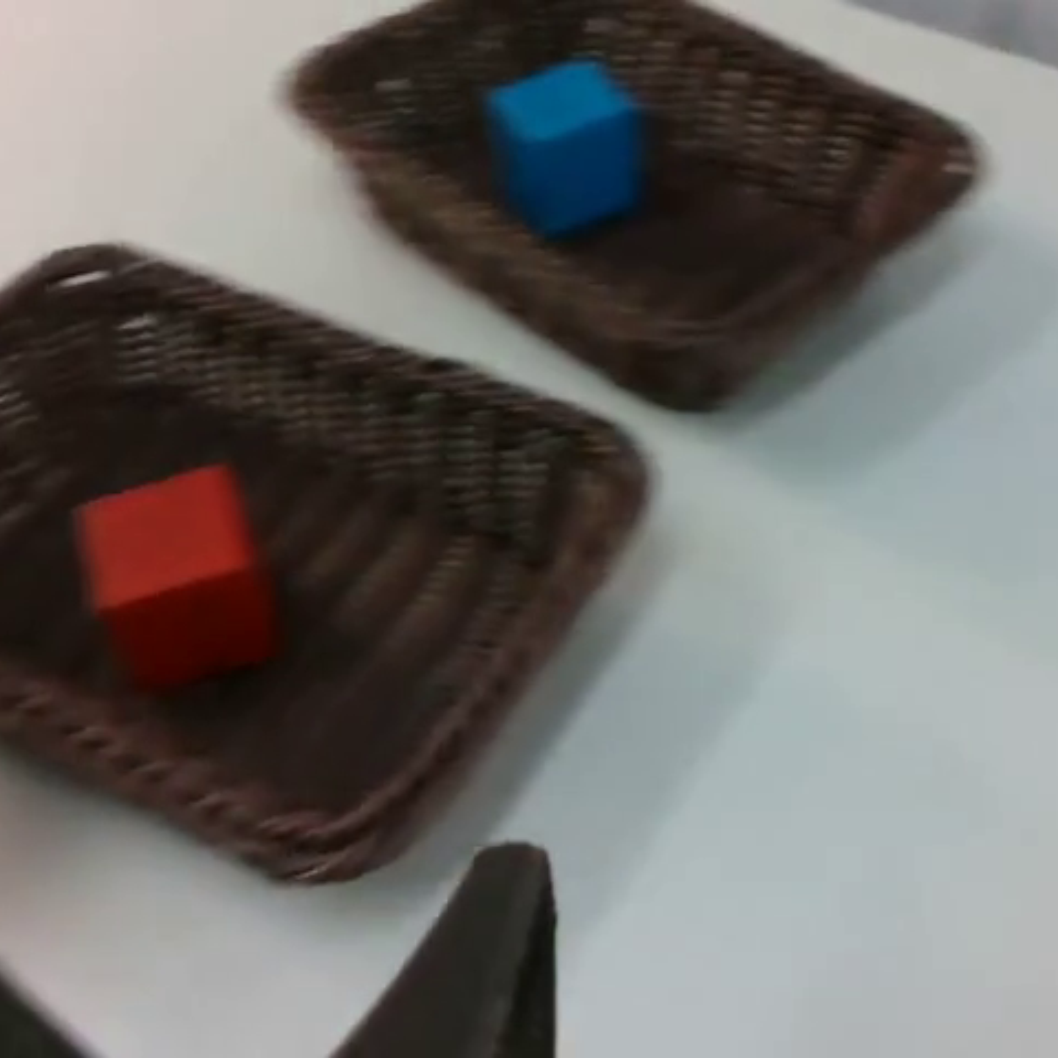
Prompt: Please work out how wide the blue cube located at (563, 126) is. Tell me briefly.
Response: Maybe 72 mm.

Prompt: How far off is the red cube located at (181, 594) from whoever took this picture? Answer in a sentence.
Response: I'd say 438 mm.

Prompt: Camera-to-blue cube located at (563, 126) range? Tell me briefly.
Response: Estimated at 596 mm.

